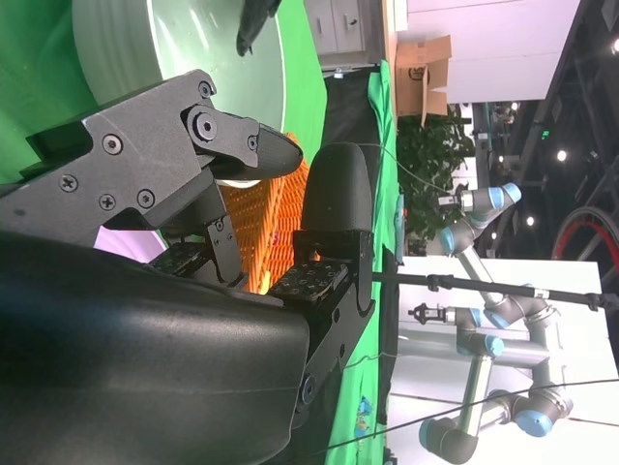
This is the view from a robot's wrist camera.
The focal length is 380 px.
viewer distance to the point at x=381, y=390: 1.22 m.
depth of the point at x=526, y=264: 1.95 m.
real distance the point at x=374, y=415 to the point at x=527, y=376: 0.96 m.
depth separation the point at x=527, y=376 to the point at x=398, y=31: 0.63 m.
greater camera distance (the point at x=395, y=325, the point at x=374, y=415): The point at x=395, y=325.
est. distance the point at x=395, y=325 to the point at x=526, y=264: 1.03 m.
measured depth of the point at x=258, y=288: 0.33 m.
